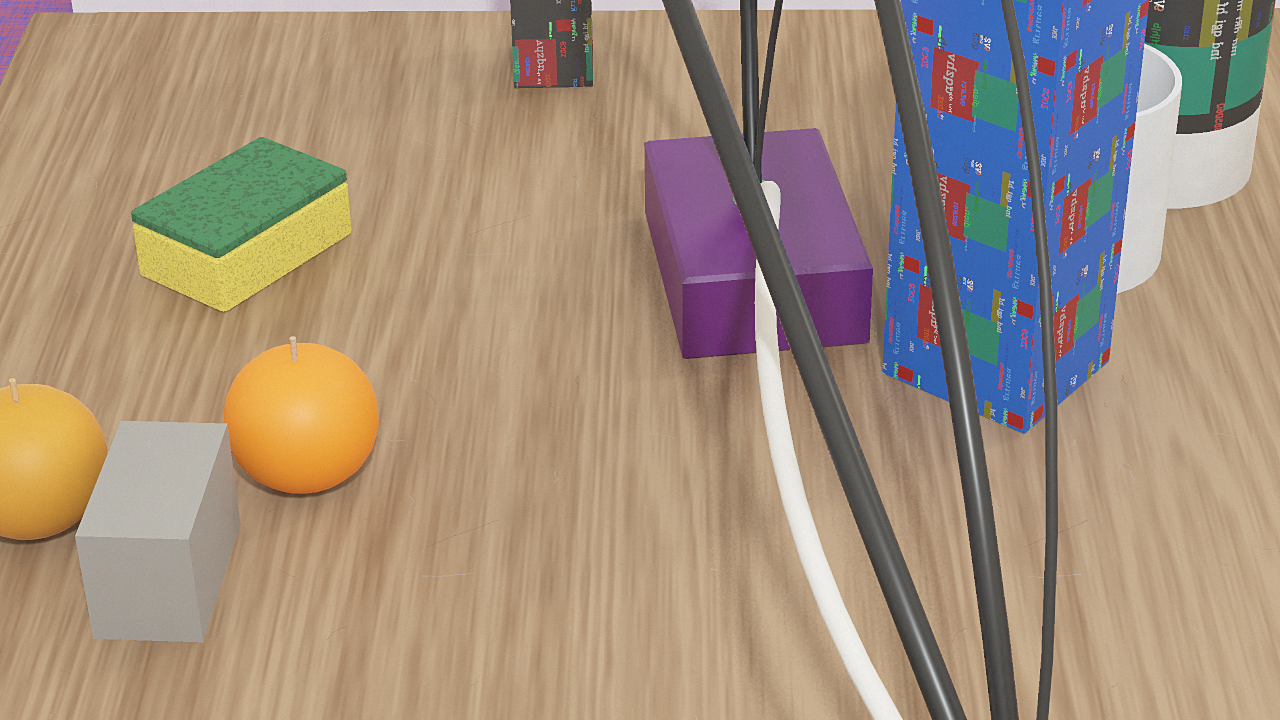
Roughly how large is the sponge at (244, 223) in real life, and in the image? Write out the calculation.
True size ≈ 10.0 cm
Opposite edges: (148, 278), (341, 168)
Size in pixels = √((341 − 148)² + (278 − 168)²) = 222 px
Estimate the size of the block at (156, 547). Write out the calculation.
True size ≈ 8.6 cm
Opposite edges: (154, 640), (160, 422)
Size in pixels = √((160 − 154)² + (640 − 422)²) = 218 px
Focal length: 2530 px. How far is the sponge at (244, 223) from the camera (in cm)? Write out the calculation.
Distance from the camera = focal length × true size ÷ size in pixels = 2530 × 10.0 ÷ 222 = 114.0 cm
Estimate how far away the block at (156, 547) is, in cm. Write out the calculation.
Distance from the camera = focal length × true size ÷ size in pixels = 2530 × 8.6 ÷ 218 = 99.8 cm
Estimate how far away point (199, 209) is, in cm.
113.2
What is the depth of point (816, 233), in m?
1.096
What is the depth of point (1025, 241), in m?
0.995
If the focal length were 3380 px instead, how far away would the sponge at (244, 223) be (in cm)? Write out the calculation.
Distance from the camera = focal length × true size ÷ size in pixels = 3380 × 10.0 ÷ 222 = 152.3 cm
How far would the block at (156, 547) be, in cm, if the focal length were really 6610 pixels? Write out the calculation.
Distance from the camera = focal length × true size ÷ size in pixels = 6610 × 8.6 ÷ 218 = 260.8 cm
